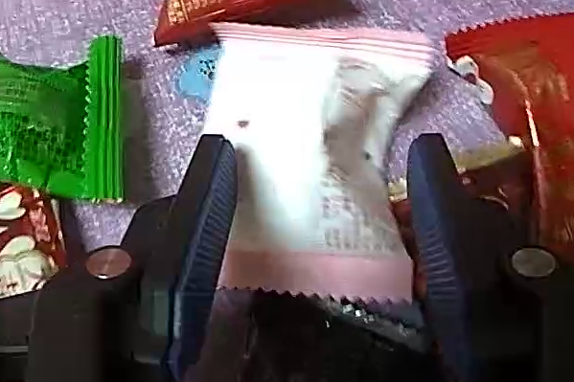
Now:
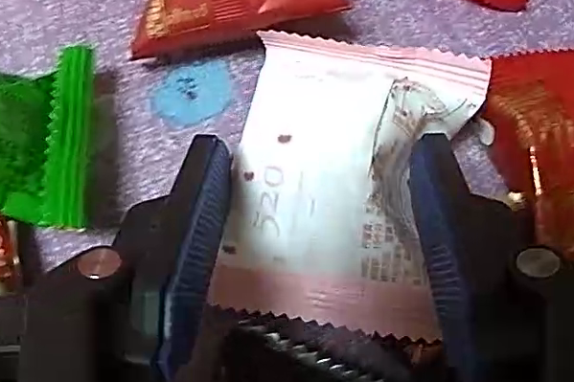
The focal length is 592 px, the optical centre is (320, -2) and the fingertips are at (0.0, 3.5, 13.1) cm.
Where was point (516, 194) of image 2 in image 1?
[515, 139]
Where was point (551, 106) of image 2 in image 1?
[544, 64]
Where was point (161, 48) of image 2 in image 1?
[182, 34]
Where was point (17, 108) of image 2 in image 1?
[54, 96]
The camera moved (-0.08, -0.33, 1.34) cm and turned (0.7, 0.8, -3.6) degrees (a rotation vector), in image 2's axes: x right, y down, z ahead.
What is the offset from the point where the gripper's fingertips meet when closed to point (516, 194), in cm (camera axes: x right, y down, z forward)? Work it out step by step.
Match in image 1: (515, 139)
Lens distortion: too large to triangulate
Depth ~ 12.8 cm
Right of the camera ~ 4.6 cm
Down from the camera ~ 4.6 cm
Offset = (right, down, depth) - fingertips = (4.6, 4.6, 12.8) - (0.0, 3.5, 13.1) = (4.6, 1.1, -0.3) cm
If I closed now, would that point be between the fingertips? maybe
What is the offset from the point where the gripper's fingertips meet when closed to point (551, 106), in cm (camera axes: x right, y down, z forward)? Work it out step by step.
Match in image 1: (544, 64)
Lens distortion: too large to triangulate
Depth ~ 13.2 cm
Right of the camera ~ 5.5 cm
Down from the camera ~ 2.6 cm
Offset = (right, down, depth) - fingertips = (5.5, 2.6, 13.2) - (0.0, 3.5, 13.1) = (5.5, -0.9, 0.1) cm
If I closed now, would that point be between the fingertips? no
